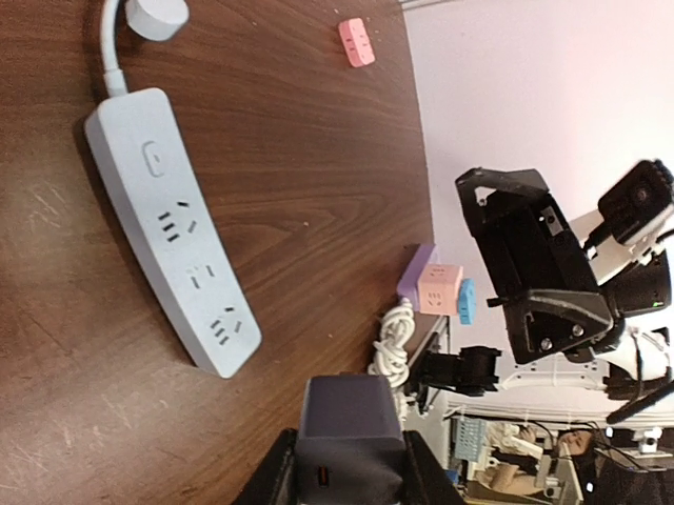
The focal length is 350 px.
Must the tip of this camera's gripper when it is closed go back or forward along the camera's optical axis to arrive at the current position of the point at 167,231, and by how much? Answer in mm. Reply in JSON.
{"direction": "forward", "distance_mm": 76}

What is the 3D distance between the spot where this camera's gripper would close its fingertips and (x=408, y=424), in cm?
54.7

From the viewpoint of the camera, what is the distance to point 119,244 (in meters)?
0.169

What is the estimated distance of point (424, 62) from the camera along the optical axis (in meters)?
0.699

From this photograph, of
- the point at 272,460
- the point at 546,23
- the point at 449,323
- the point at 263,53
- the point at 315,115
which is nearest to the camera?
the point at 272,460

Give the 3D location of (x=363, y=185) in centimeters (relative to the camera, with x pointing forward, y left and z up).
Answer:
(43.7, -2.2, 9.6)

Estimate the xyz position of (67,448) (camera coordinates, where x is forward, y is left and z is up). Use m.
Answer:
(0.128, 0.146, -0.098)

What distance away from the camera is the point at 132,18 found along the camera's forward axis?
0.135 metres

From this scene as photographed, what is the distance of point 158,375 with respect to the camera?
0.188 meters

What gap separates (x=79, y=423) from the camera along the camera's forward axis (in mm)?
138

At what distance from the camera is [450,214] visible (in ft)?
2.490

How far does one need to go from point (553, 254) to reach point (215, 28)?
0.292 metres

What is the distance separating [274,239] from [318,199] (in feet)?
0.263

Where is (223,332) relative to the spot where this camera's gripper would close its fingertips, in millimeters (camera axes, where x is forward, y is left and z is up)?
(110, 75, 10)

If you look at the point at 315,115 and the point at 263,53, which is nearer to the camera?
the point at 263,53

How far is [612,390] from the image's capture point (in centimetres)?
41.5

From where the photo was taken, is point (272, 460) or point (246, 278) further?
point (246, 278)

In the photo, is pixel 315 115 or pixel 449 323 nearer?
pixel 315 115

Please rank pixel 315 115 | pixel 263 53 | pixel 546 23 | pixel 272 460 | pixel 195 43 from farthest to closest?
1. pixel 546 23
2. pixel 315 115
3. pixel 263 53
4. pixel 195 43
5. pixel 272 460

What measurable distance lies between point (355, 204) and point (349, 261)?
0.070 m

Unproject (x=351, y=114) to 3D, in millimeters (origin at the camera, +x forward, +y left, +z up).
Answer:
(410, -6, 182)

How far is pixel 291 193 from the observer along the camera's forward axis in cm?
30.8

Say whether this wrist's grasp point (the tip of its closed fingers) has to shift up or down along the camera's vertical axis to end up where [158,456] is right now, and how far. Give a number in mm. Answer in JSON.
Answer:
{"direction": "down", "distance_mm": 69}

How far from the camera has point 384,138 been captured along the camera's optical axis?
502 mm

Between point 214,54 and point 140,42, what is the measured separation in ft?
0.213

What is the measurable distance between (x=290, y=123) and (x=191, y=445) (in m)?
0.276

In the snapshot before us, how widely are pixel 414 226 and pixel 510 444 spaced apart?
1.064 m
